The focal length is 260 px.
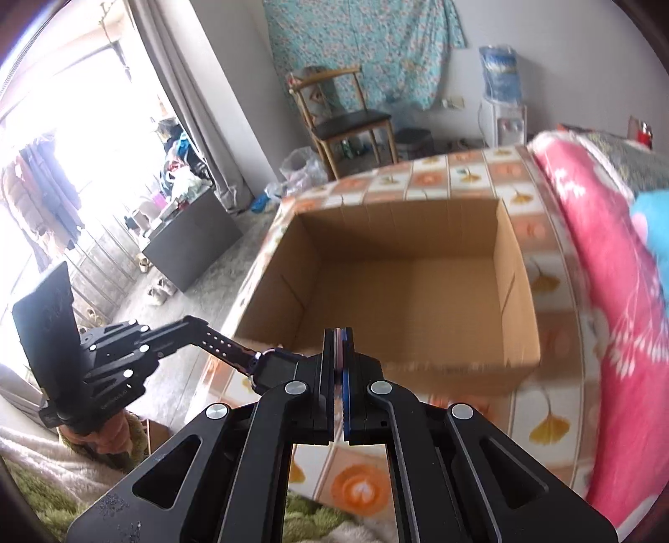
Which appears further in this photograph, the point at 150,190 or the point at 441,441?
the point at 150,190

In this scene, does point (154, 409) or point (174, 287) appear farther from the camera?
point (174, 287)

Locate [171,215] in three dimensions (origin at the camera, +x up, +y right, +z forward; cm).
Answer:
(34.9, -95.0, 118.3)

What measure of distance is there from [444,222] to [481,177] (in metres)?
0.239

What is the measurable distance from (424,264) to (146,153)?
108.40 inches

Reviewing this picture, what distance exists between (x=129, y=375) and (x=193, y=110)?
5.624ft

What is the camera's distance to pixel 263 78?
131.9 cm

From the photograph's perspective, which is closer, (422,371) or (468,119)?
(422,371)

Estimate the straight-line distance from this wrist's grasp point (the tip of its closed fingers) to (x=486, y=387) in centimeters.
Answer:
17.0

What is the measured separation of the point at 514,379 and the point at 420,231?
0.798 feet

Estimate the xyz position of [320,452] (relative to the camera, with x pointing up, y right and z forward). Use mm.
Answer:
(-197, -25, 246)

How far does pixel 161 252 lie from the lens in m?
1.166

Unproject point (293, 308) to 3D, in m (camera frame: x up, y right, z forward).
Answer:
(-0.043, -0.070, 0.363)

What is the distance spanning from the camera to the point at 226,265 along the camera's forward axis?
1368 mm

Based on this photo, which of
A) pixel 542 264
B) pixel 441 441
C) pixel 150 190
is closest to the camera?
pixel 441 441

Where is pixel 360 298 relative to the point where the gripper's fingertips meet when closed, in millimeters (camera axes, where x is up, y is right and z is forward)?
(8, 25, 243)

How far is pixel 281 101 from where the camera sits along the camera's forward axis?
152.2 centimetres

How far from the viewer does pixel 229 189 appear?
5.310 feet

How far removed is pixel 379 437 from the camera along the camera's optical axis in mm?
68

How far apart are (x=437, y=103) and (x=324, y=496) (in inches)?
77.77

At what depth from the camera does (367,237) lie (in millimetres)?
394

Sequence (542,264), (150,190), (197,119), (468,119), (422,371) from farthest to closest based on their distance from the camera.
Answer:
(150,190) → (468,119) → (197,119) → (542,264) → (422,371)

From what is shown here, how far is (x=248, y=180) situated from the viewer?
5.431ft

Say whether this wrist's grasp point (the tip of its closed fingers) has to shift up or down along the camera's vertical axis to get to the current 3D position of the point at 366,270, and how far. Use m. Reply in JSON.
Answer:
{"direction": "up", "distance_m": 0.049}

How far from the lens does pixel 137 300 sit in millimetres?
1572

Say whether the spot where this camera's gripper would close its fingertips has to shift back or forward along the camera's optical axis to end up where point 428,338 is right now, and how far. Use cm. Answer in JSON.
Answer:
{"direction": "forward", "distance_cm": 17.1}

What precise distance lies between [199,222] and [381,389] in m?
1.496
